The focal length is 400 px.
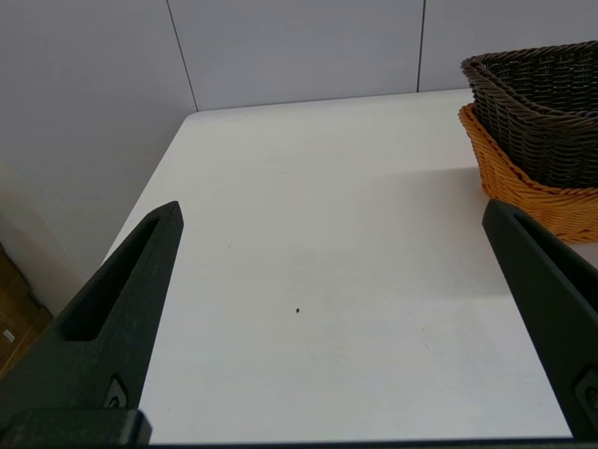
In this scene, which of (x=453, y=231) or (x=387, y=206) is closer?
(x=453, y=231)

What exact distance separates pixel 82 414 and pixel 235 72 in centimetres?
69.5

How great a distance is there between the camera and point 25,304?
41.39 inches

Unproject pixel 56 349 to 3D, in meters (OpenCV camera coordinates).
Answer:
(-0.043, 0.022, 0.072)

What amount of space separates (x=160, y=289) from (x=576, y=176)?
1.205ft

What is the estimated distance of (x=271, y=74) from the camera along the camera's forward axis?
27.07 inches

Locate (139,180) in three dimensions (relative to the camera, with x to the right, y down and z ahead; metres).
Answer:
(-0.323, -0.089, 0.824)

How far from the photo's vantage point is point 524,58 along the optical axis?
0.432 meters

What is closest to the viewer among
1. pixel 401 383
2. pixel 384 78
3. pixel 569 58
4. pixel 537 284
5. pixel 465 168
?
pixel 537 284

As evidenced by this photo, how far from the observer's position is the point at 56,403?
0.063 m

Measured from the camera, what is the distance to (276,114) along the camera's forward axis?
27.05 inches

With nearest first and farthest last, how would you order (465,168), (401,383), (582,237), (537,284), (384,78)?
(537,284) < (401,383) < (582,237) < (465,168) < (384,78)

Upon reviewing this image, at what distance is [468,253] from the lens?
399 millimetres

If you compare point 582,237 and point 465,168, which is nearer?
point 582,237

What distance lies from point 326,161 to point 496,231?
0.454 meters

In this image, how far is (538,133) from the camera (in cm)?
32.3

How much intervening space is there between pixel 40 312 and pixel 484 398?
1175 mm

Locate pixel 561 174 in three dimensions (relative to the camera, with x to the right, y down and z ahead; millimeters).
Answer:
(227, -44, 340)

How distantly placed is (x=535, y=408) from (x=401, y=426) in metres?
0.097

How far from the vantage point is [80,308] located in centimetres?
8.2

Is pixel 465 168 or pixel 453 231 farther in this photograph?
pixel 465 168

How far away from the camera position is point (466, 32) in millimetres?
639

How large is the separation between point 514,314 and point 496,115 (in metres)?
0.182
